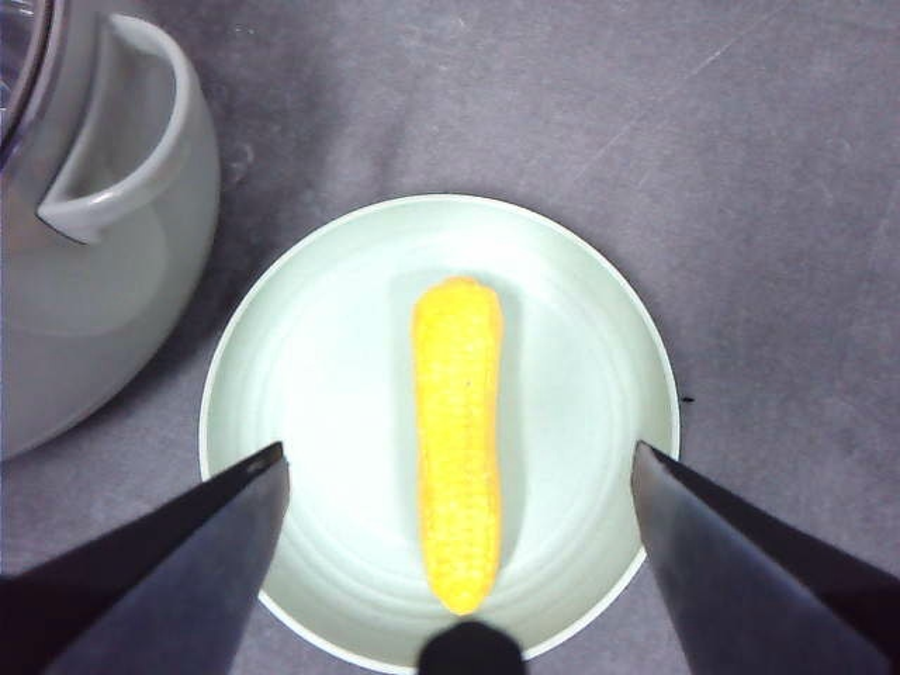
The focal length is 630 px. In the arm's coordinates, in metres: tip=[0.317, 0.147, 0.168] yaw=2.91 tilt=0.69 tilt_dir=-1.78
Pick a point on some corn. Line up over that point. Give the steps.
Corn: pixel (457, 319)
Where the gripper would land: (463, 499)
Error right in the image ≈ -0.004 m
Error up in the image ≈ 0.072 m
Image right, in the arm's axes = (cos(yaw), sin(yaw)) = (cos(2.91), sin(2.91)) = (-0.973, 0.230)
Image up, in the arm's axes = (-sin(yaw), cos(yaw)) = (-0.230, -0.973)
Move = error right × image right + error up × image up = -0.004 × (-0.973, 0.230) + 0.072 × (-0.230, -0.973) = (-0.013, -0.071) m
Goal = tip + move = (0.317, 0.147) + (-0.013, -0.071) = (0.304, 0.076) m
Length of the move = √((-0.013)² + (-0.071)²) = 0.072 m
Lined up to begin with (within 0.02 m)? 0.072 ≥ 0.02, so no
